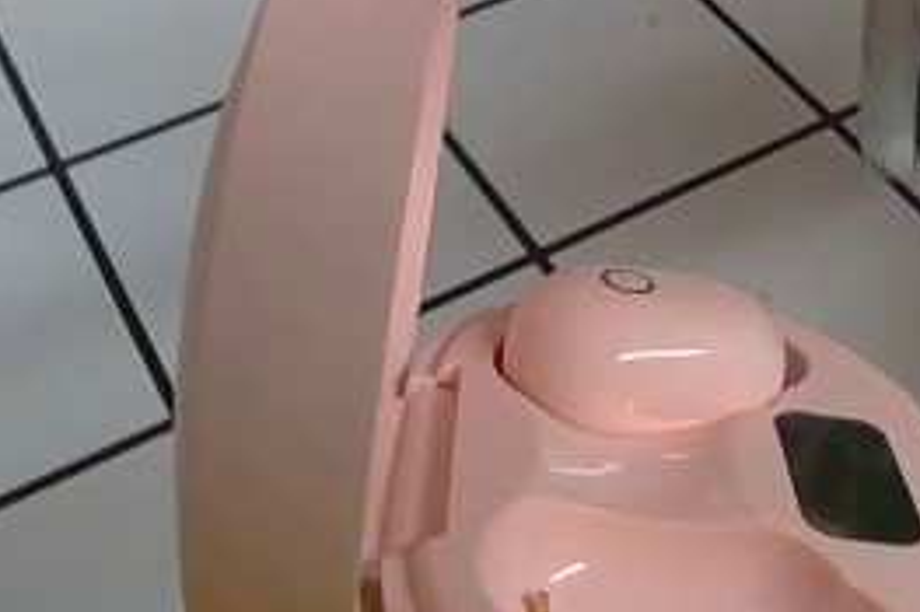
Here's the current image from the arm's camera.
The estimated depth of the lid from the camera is 6.5 cm.
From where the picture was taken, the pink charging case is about 8.5 cm away.
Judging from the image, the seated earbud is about 2.1 cm long.
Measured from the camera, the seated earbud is 9.6 cm away.
